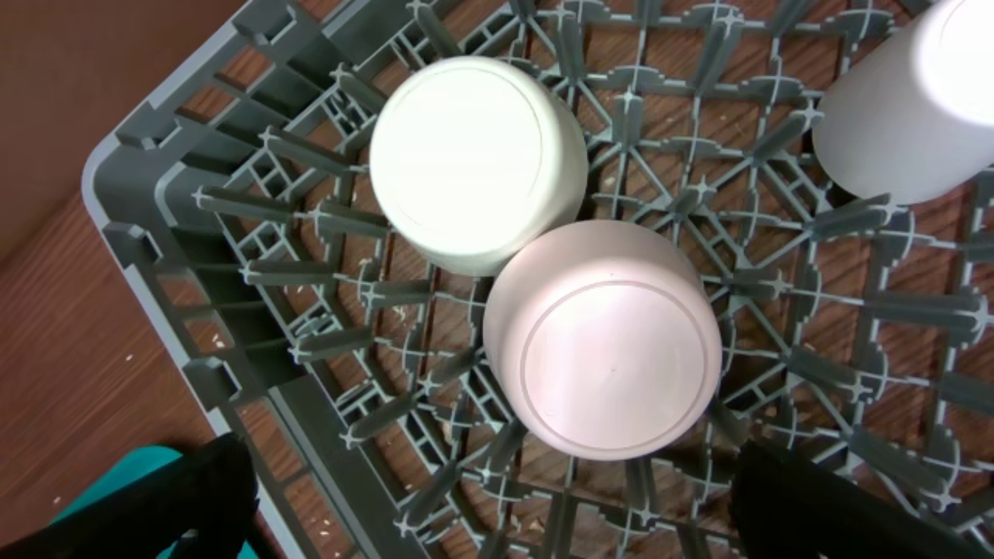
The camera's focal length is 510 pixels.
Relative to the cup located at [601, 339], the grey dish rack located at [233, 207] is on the left in the image.
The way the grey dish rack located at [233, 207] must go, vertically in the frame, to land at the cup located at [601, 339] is down.
